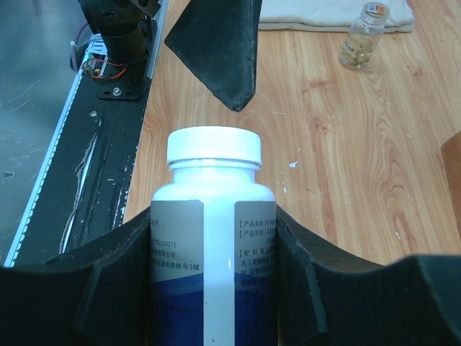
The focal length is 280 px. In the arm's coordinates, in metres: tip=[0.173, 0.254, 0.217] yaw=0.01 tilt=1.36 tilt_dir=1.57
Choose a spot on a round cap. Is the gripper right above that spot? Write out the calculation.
Round cap: at (202, 142)
Where the gripper would land: (216, 208)
Offset right in the image ≈ -0.005 m
Offset up in the image ≈ 0.002 m
Image right, in the arm's axes = (cos(yaw), sin(yaw)) = (cos(0.01), sin(0.01)) = (1.000, 0.010)
Image up, in the arm's axes = (-sin(yaw), cos(yaw)) = (-0.010, 1.000)
Move = offset right × image right + offset up × image up = -0.005 × (1.000, 0.010) + 0.002 × (-0.010, 1.000) = (-0.005, 0.002) m
Target = tip + move = (0.173, 0.254) + (-0.005, 0.002) = (0.168, 0.256) m
Length of the move = √((-0.005)² + 0.002²) = 0.005 m
Lined up (within 0.02 m)? 0.005 < 0.02, so yes
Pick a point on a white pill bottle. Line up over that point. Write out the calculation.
White pill bottle: at (213, 255)
Where the gripper would land: (216, 208)
Offset right in the image ≈ 0.000 m
Offset up in the image ≈ -0.035 m
Image right, in the arm's axes = (cos(yaw), sin(yaw)) = (cos(0.01), sin(0.01)) = (1.000, 0.010)
Image up, in the arm's axes = (-sin(yaw), cos(yaw)) = (-0.010, 1.000)
Move = offset right × image right + offset up × image up = 0.000 × (1.000, 0.010) + (-0.035) × (-0.010, 1.000) = (0.000, -0.035) m
Target = tip + move = (0.173, 0.254) + (0.000, -0.035) = (0.173, 0.219) m
Length of the move = √(0.000² + (-0.035)²) = 0.035 m
Lined up to begin with (within 0.02 m)? 0.035 ≥ 0.02, so no
